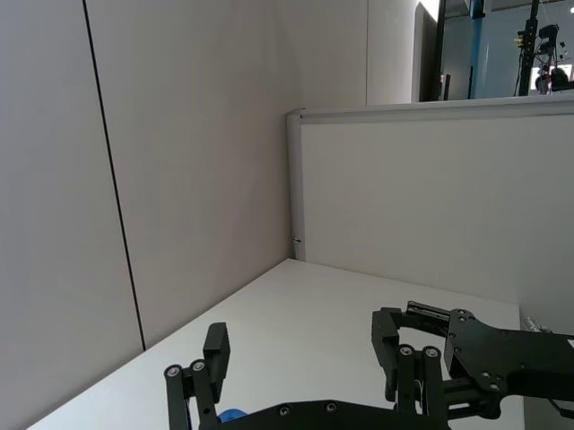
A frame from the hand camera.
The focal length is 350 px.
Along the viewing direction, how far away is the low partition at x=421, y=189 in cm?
67.8cm

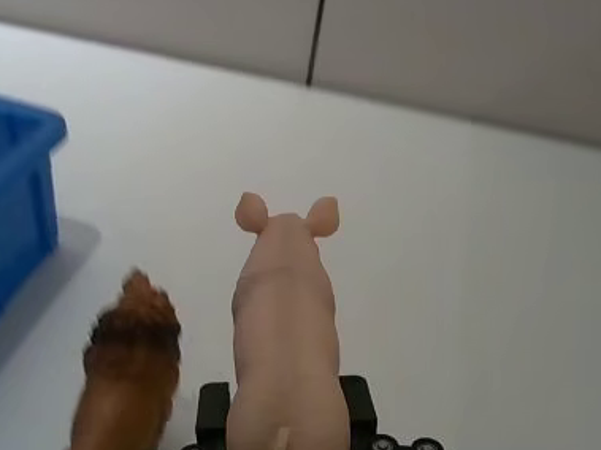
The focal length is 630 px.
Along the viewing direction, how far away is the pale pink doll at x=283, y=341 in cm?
16.1cm

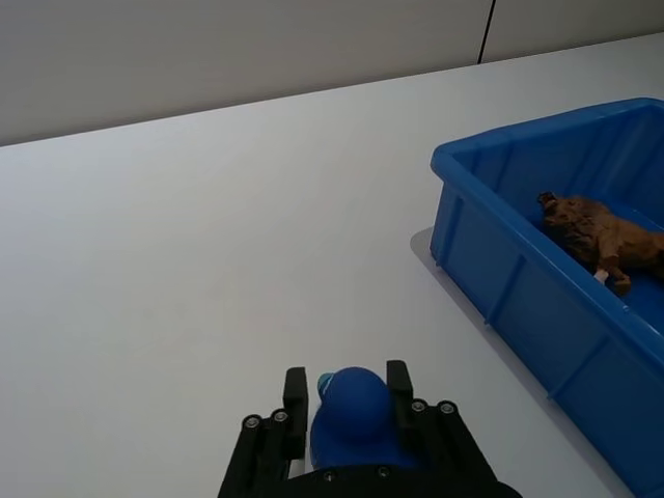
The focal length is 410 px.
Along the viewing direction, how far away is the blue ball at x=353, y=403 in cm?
14.7cm

